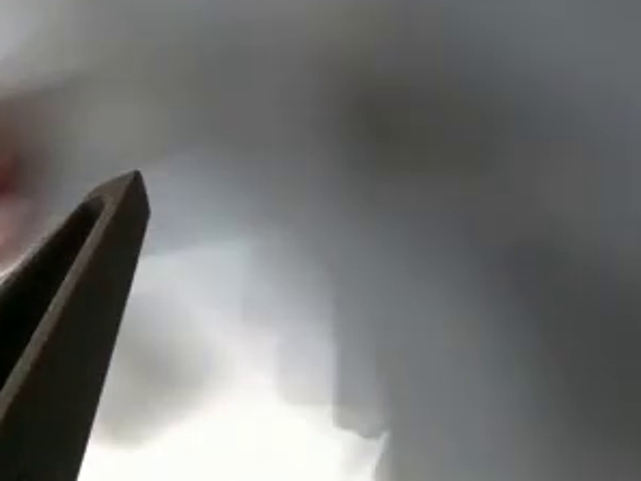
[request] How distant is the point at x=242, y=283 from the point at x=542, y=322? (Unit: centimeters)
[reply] About 10.3 cm.
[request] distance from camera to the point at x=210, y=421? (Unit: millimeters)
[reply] Roughly 237 mm from the viewpoint.
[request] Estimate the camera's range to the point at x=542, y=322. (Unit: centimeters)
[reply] That's 23.1 cm.
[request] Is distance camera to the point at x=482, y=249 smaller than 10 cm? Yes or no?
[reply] No.
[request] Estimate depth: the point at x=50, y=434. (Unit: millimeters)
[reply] 88 mm, roughly.
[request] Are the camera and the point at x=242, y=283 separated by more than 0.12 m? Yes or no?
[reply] Yes.
